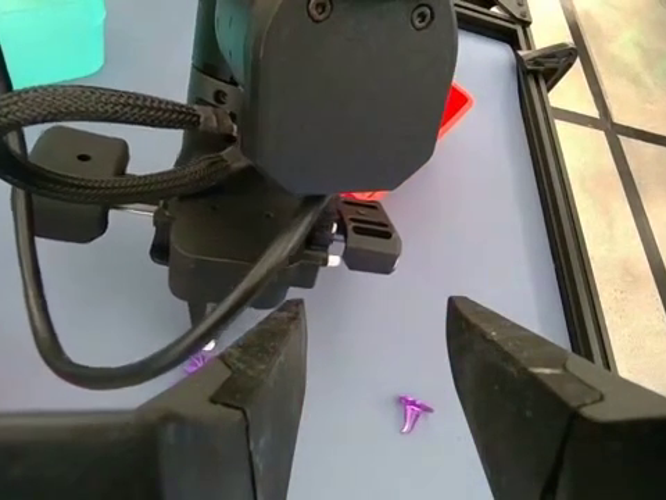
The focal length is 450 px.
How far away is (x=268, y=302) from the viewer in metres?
0.192

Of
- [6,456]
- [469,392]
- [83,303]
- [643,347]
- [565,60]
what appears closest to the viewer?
[6,456]

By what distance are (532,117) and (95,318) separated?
42.6 centimetres

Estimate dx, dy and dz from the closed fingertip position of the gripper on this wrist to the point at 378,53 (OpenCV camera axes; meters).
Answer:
(0.002, -0.070, 0.010)

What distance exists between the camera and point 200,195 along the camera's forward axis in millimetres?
179

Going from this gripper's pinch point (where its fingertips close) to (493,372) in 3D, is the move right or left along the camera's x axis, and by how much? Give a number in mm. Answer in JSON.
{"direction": "right", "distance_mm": 19}

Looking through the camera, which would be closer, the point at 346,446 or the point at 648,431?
the point at 648,431

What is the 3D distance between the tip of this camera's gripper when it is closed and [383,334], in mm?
210

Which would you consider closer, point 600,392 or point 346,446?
point 600,392

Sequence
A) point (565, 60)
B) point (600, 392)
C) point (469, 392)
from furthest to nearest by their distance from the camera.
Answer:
point (565, 60), point (469, 392), point (600, 392)

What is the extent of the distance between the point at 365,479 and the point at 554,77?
44.7cm

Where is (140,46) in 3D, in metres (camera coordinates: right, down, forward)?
(-0.159, -0.168, 0.367)

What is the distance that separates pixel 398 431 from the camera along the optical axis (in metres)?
0.287

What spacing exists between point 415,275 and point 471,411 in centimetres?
25.4

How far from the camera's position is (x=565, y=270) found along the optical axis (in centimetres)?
37.2

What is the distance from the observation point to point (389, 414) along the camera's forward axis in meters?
0.290

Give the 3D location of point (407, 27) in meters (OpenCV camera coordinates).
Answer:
(0.020, -0.059, 0.118)

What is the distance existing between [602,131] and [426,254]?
2023 millimetres

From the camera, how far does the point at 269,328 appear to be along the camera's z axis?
8.6cm

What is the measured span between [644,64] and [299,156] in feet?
9.492

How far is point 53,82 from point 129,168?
0.092 m

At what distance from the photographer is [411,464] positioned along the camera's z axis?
28.0 cm

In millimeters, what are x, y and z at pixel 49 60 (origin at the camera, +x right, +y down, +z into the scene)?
(-199, -132, 310)

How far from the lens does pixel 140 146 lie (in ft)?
1.074

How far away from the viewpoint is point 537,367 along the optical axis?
7.0 cm

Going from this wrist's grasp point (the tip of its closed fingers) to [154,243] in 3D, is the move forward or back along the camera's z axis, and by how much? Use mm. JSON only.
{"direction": "forward", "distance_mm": 105}

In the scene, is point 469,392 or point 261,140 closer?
point 469,392
